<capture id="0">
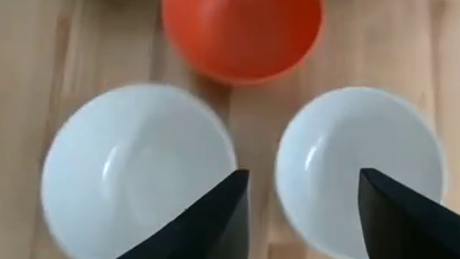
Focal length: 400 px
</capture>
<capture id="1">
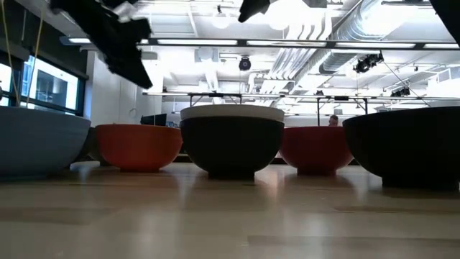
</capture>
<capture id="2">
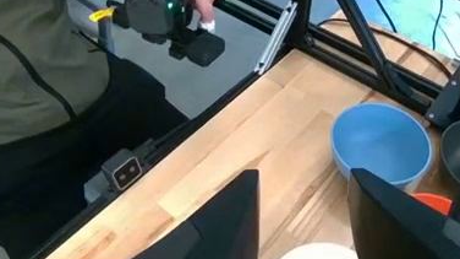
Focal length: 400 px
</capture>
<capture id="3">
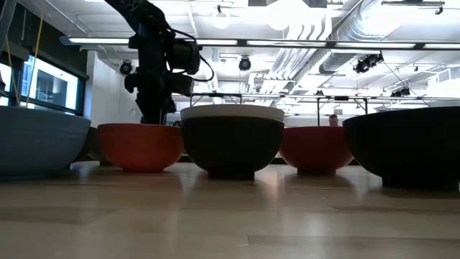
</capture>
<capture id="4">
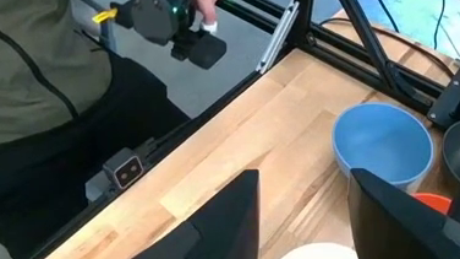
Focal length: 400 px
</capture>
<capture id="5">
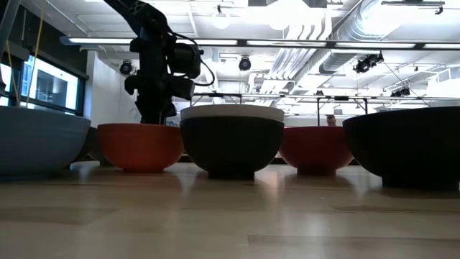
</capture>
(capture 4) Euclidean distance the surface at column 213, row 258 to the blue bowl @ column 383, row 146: 615 millimetres
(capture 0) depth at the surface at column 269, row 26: 414 millimetres
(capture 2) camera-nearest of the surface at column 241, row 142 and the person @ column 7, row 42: The surface at column 241, row 142
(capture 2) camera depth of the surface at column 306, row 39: 801 millimetres
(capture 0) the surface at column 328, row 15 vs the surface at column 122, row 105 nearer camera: The surface at column 122, row 105
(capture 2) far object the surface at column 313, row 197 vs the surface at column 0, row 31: The surface at column 0, row 31
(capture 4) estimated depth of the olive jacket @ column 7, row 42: 785 millimetres
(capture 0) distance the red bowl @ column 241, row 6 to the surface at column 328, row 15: 100 millimetres
